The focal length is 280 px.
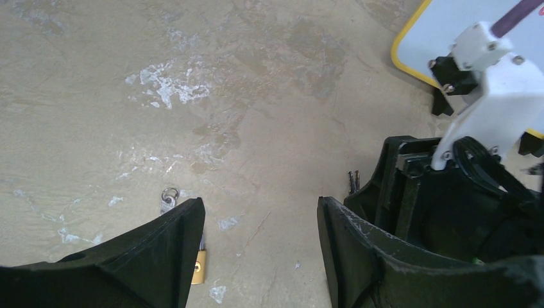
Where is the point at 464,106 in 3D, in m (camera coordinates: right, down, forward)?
(0.112, -0.030, 0.163)

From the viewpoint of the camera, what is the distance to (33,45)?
24.7 centimetres

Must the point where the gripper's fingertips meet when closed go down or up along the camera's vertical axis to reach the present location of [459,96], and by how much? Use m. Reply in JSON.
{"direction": "up", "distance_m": 0.061}

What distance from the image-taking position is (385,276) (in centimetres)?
6.6

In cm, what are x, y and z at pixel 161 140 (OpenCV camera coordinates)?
(-11.2, -1.6, 26.7)

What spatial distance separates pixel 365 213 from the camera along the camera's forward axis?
24.2 centimetres

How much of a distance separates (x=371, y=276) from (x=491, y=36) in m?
0.150

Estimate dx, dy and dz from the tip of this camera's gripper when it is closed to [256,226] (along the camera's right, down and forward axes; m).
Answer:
(-0.012, 0.047, 0.135)

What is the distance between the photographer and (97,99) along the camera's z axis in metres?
0.256

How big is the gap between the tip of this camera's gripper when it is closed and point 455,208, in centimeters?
11.6

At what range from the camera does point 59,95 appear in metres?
0.249

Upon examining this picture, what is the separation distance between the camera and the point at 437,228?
0.167 meters

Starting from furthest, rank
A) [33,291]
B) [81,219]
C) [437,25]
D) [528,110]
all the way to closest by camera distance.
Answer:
1. [437,25]
2. [81,219]
3. [528,110]
4. [33,291]

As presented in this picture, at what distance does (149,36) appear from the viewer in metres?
0.270

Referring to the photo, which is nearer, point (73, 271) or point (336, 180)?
point (73, 271)

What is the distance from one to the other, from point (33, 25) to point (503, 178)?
387 millimetres

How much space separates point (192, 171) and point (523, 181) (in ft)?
1.413

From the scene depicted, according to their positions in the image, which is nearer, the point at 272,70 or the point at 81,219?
the point at 81,219

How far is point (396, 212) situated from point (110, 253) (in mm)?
178

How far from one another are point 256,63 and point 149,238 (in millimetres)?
241

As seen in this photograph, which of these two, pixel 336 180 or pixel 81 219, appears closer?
pixel 81 219

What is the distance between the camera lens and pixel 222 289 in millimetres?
272

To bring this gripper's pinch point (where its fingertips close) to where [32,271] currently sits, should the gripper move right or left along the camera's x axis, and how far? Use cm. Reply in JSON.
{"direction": "left", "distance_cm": 3.1}

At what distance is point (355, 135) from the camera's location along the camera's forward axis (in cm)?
31.5

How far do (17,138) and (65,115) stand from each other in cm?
4.2

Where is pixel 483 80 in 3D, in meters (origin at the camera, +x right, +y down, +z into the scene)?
(0.114, -0.042, 0.150)

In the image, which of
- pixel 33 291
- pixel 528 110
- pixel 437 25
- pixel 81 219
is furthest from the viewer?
pixel 437 25
